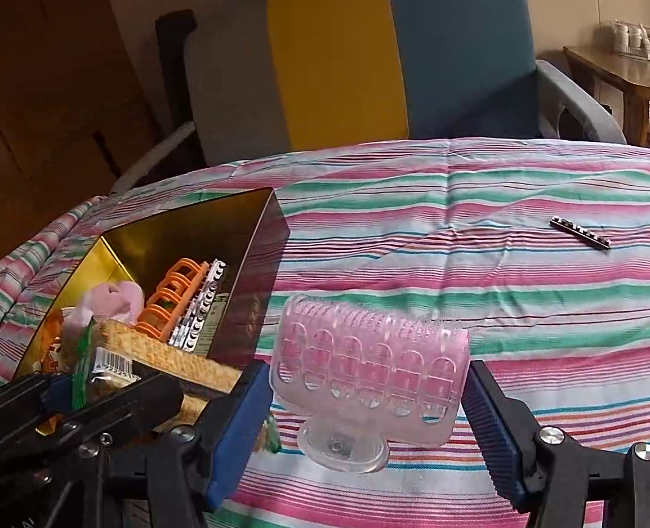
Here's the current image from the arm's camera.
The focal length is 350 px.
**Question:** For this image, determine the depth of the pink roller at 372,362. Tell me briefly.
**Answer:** Close to 4.1 in.

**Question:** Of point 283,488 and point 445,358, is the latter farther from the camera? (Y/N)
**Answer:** N.

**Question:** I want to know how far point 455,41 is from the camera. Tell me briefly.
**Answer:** It's 28.4 in away.

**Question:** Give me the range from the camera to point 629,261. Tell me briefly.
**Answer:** Around 8.1 in.

